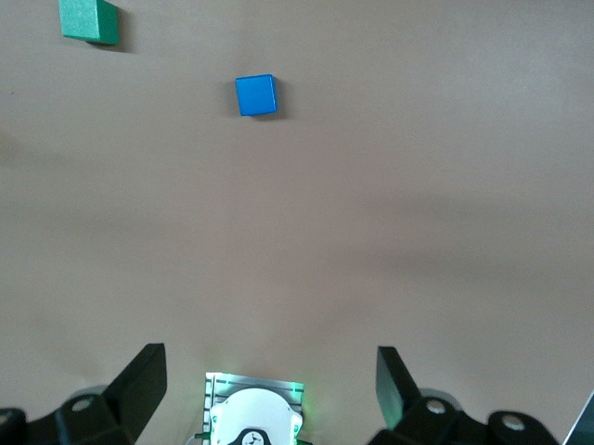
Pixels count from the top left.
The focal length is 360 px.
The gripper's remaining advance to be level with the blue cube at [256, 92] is 34.3 cm.
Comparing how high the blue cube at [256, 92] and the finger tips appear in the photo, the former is higher.
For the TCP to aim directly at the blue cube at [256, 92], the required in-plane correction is 4.3 cm left and 19.9 cm up.
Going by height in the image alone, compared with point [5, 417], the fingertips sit higher.
